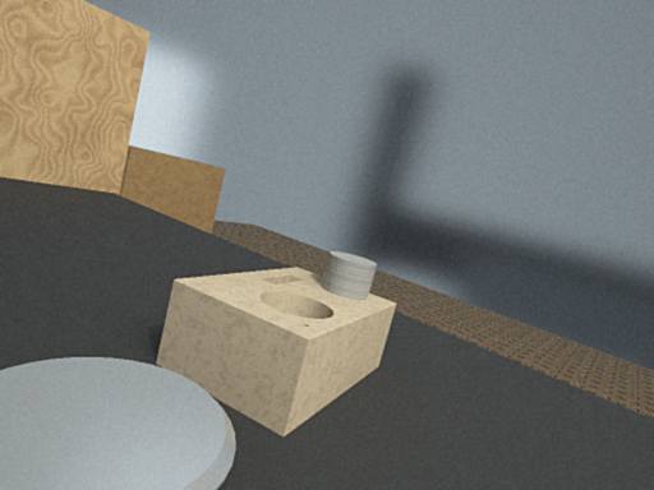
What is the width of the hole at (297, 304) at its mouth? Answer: 4 cm
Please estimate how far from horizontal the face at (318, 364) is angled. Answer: 90 deg
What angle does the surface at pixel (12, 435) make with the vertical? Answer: 90 deg
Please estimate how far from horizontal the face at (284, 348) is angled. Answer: 90 deg
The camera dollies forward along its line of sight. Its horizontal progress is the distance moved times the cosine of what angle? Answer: 7 deg
